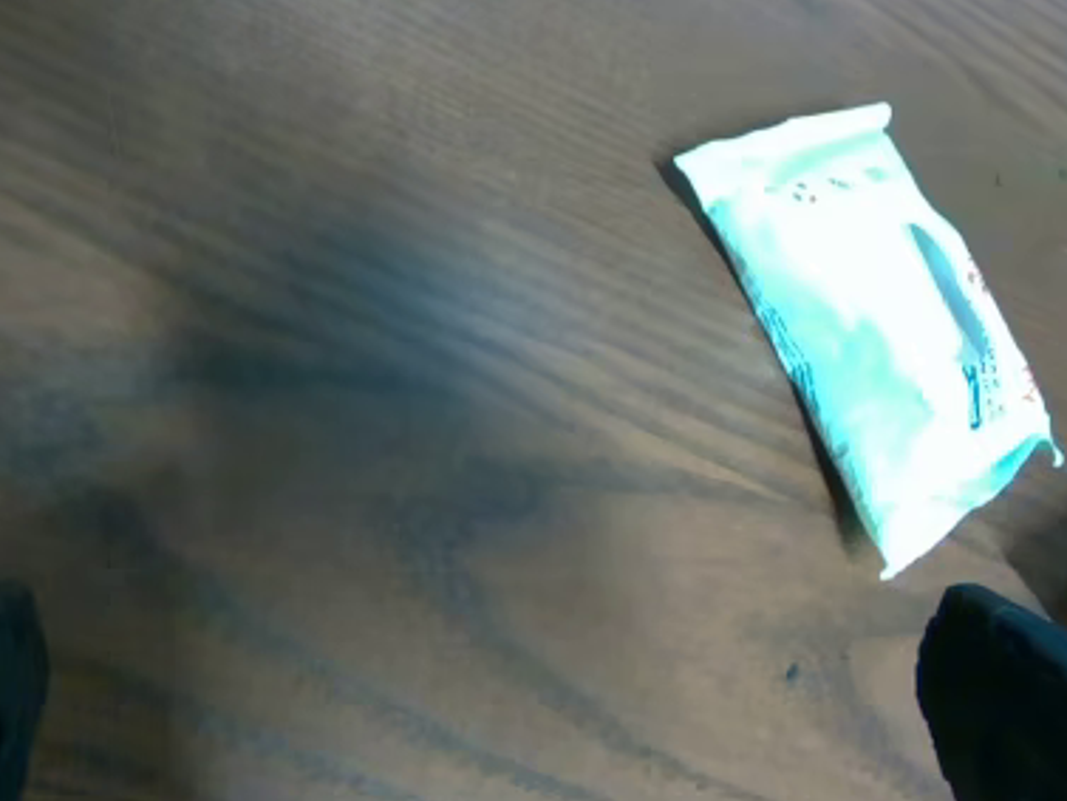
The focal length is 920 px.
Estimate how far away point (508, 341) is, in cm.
22.7
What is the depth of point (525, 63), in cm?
25.9
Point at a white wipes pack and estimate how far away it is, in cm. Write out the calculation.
Position in the image: (870, 295)
Opposite edges: (783, 126), (973, 509)
Size in pixels = sqrt((973 - 783)^2 + (509 - 126)^2) = 428 px
Physical size: about 11.9 cm
Depth = focal length * physical size / size in pixels = 920 * 11.9 / 428 = 25.6 cm
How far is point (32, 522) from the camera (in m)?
0.17
